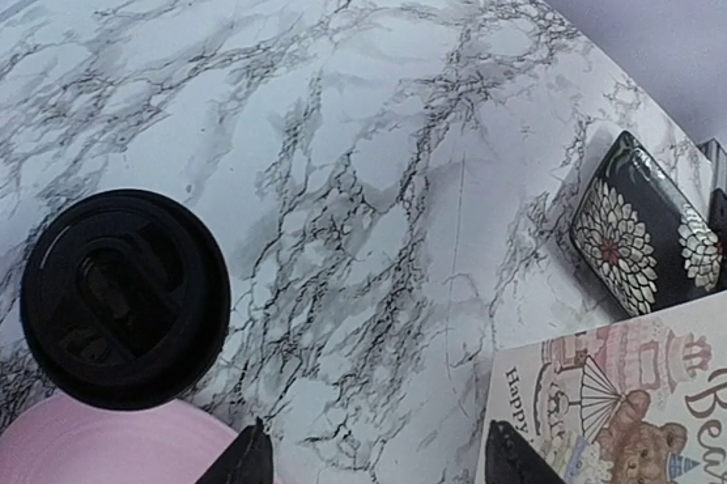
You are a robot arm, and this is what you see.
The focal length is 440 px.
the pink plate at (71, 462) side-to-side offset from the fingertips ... 17.7 centimeters to the left
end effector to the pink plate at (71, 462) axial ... 4.8 centimeters
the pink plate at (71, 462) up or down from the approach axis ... down
